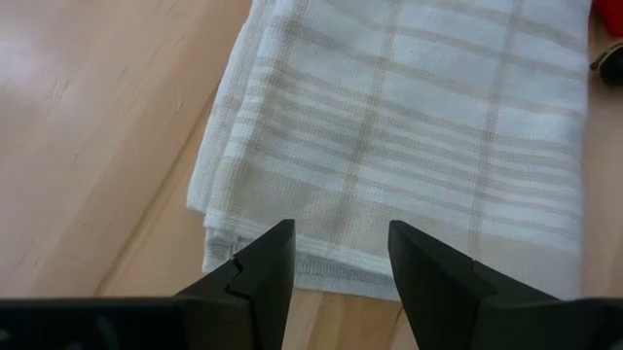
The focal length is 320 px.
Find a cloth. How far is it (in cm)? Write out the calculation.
Position in the image: (409, 136)
Opposite edges: (200, 149), (579, 149)
Span in pixels = 579 - 200 = 379 px
Actual span ≈ 18.5 cm
Depth = focal length * actual span / span in pixels = 320 * 18.5 / 379 = 15.6 cm
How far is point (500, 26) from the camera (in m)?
0.162
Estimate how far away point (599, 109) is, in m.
0.182
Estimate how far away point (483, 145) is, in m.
0.156
